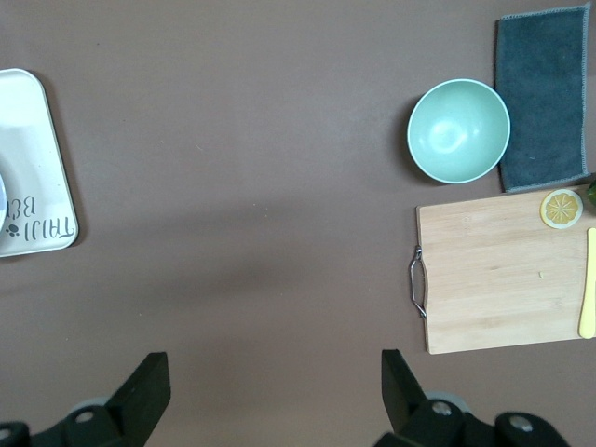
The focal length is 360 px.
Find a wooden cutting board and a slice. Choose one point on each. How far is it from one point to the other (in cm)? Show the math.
Wooden cutting board: pixel (506, 275), depth ~ 54.1 cm
Slice: pixel (562, 207), depth ~ 51.8 cm
Difference across the image ~ 12.3 cm
Depth difference = 54.1 - 51.8 = 2.3 cm
Distance = sqrt(difference across the image**2 + depth difference**2) = sqrt(12.3**2 + 2.3**2) = 12.5 cm
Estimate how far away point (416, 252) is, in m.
0.545
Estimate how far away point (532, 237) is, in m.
0.530
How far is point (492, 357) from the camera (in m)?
0.572
